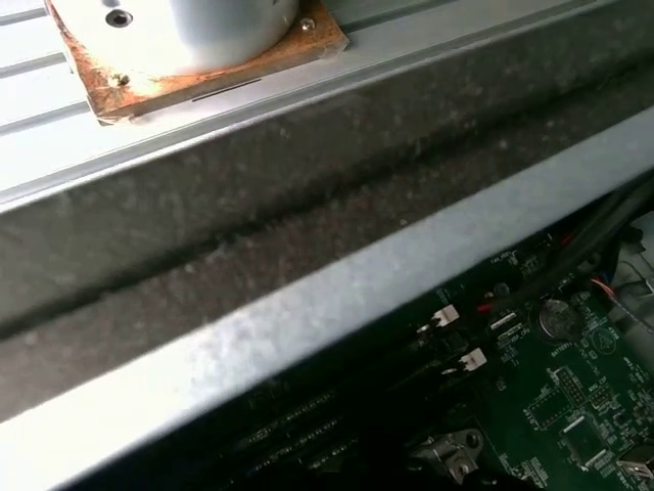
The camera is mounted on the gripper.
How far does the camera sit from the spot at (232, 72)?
238mm.
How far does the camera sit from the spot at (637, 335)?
199mm.
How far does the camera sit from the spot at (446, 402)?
172mm.
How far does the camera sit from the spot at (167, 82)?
229mm.
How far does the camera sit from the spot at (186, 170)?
30mm.
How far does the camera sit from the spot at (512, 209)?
35mm.
